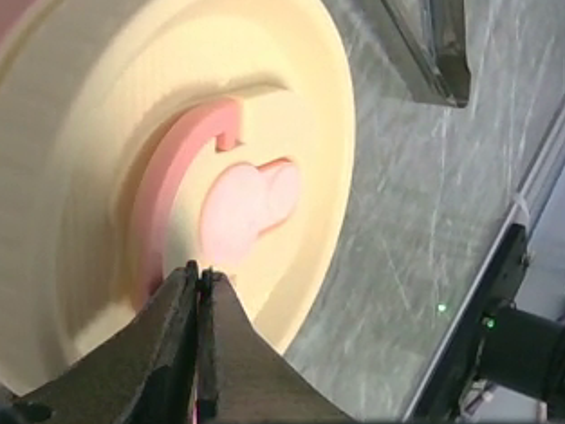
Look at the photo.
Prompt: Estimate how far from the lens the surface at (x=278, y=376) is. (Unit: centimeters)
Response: 8.8 cm

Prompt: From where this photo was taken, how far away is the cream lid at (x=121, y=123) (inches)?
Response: 5.3 in

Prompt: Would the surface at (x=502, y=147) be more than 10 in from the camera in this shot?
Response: yes

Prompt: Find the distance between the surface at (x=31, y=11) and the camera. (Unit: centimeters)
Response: 13.3 cm

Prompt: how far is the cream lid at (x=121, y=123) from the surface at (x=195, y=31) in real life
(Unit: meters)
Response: 0.027 m

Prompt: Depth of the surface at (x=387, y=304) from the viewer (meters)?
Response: 0.431 m

